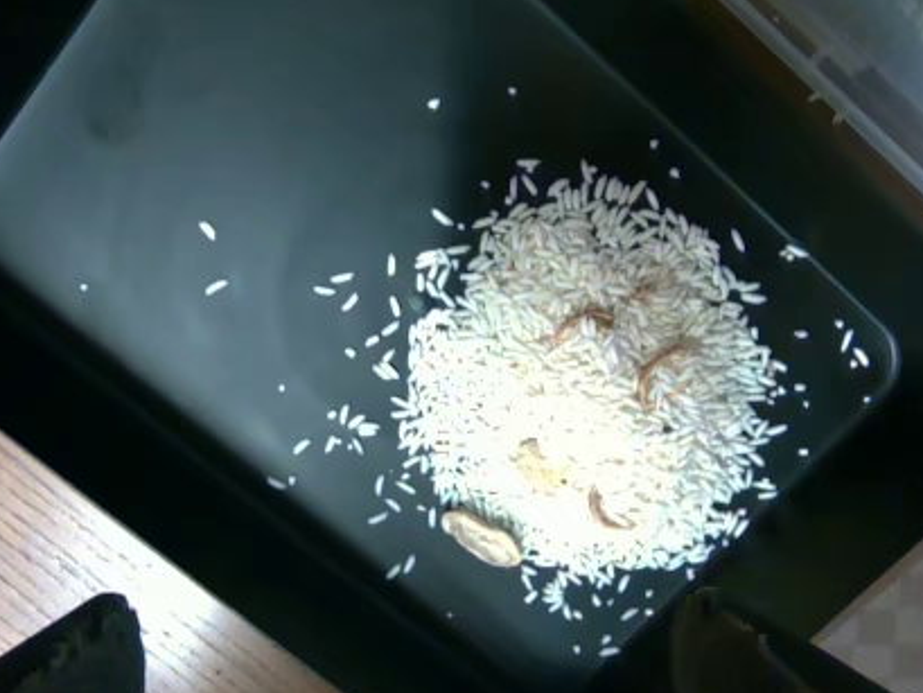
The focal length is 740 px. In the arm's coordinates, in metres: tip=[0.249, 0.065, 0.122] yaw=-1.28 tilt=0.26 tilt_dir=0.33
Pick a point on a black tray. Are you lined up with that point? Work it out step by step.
Black tray: at (229, 111)
Where the gripper would land: (404, 401)
Offset right in the picture ≈ -0.050 m
Offset up in the picture ≈ 0.084 m
Picture right, in the arm's axes = (cos(yaw), sin(yaw)) = (cos(-1.28), sin(-1.28)) = (0.287, -0.958)
Picture up, in the arm's axes = (-sin(yaw), cos(yaw)) = (0.958, 0.287)
Move = offset right * picture right + offset up * picture up = -0.050 * (0.287, -0.958) + 0.084 * (0.958, 0.287) = (0.066, 0.072) m
New position = tip + move = (0.249, 0.065) + (0.066, 0.072) = (0.315, 0.137) m
Distance to move = sqrt(0.066^2 + 0.072^2) = 0.098 m
Lined up (within 0.02 m)? 0.098 >= 0.02, so no
